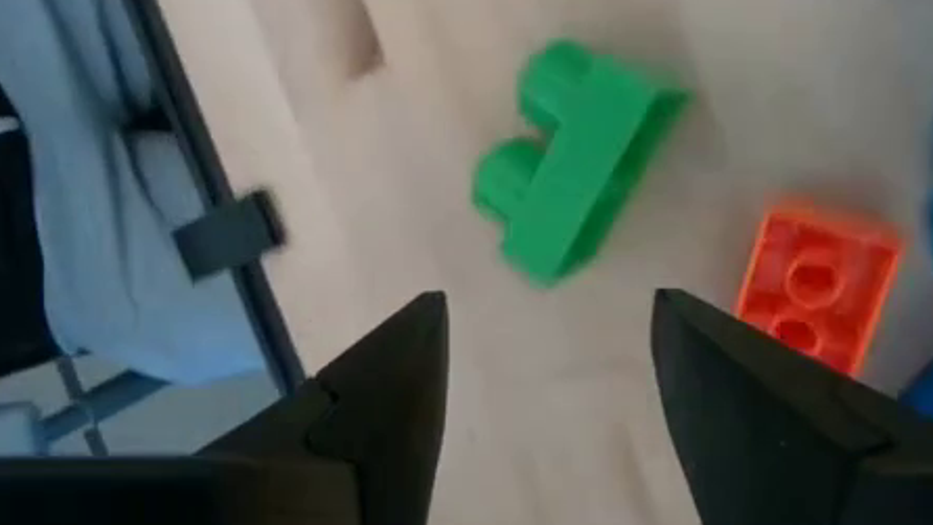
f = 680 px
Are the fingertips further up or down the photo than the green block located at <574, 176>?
Down.

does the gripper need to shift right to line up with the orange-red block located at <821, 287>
Yes.

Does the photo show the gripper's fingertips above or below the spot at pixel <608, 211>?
Below.

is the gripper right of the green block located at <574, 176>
No.

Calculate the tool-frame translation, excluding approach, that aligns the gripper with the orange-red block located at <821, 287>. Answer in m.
Right: 0.073 m; down: 0.023 m.

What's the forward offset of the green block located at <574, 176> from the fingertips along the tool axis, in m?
Around 0.072 m.

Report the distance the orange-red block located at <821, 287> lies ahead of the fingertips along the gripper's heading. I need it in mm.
Around 53 mm.

